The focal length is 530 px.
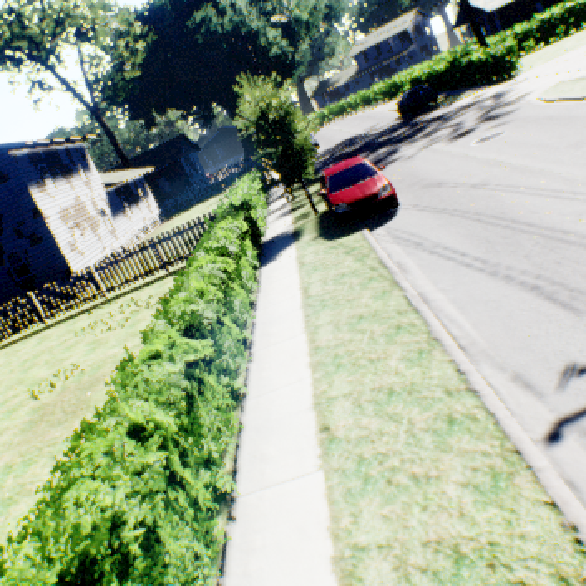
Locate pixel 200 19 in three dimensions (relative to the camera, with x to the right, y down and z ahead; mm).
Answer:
(-9852, -29038, 53039)

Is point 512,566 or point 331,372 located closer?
point 512,566

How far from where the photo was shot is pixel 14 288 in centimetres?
2668

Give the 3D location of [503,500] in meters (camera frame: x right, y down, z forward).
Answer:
(1.79, 1.77, 5.06)

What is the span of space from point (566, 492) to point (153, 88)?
2302 inches

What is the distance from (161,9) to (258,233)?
2080 inches

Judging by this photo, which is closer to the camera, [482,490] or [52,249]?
[482,490]

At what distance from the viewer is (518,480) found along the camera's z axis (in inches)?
204

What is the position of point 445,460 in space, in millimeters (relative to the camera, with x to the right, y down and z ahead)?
(1494, 1655, 5755)

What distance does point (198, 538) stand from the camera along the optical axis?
210 inches

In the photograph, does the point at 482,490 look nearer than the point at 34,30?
Yes

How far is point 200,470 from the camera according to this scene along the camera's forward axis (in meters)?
6.26

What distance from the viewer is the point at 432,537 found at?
498 cm

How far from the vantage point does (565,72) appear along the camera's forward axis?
26.7 metres

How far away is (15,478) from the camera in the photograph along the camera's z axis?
31.5 ft

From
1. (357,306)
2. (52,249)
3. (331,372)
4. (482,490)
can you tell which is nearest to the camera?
(482,490)

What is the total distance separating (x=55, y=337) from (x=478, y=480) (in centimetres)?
1789

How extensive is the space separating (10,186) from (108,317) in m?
11.7

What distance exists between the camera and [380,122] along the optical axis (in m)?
44.5

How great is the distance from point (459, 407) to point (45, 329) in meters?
20.1

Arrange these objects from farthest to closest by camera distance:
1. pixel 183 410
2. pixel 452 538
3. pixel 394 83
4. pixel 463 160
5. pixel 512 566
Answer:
pixel 394 83
pixel 463 160
pixel 183 410
pixel 452 538
pixel 512 566

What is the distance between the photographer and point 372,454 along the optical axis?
6274 millimetres

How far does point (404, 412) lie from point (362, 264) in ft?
19.7
